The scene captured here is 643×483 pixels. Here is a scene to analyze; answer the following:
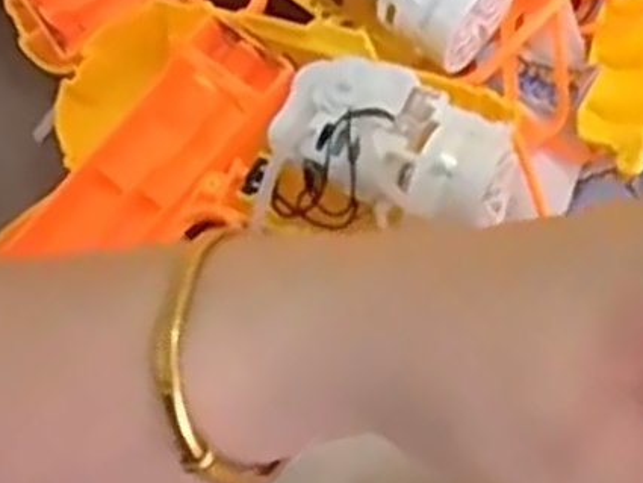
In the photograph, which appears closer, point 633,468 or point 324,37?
point 633,468

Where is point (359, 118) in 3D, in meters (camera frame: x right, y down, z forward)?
(0.010, -0.033, 0.308)

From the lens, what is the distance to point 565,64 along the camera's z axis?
0.336m

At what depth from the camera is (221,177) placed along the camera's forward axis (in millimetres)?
320

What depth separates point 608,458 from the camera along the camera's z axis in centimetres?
19.1

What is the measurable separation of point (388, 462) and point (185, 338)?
9.4cm

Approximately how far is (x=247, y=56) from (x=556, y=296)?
0.163m

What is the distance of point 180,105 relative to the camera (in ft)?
1.105

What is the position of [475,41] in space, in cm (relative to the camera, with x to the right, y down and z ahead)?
(4.8, -6.2, 34.4)

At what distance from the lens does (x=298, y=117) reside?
317 mm

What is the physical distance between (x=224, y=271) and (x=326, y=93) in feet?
0.304

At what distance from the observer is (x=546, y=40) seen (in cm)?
34.2

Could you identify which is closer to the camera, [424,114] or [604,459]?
[604,459]

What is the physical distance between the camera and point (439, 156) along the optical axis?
0.958ft

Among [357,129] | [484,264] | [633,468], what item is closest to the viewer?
[633,468]

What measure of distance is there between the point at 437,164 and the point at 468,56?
67 mm

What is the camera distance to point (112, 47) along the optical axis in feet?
1.139

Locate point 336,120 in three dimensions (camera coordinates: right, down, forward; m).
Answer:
(0.004, -0.033, 0.311)

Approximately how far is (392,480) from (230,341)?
9.4 centimetres

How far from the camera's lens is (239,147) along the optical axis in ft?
1.073

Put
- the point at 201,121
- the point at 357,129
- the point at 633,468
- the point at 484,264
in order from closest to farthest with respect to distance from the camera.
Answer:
the point at 633,468, the point at 484,264, the point at 357,129, the point at 201,121

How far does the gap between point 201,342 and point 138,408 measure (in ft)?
0.057
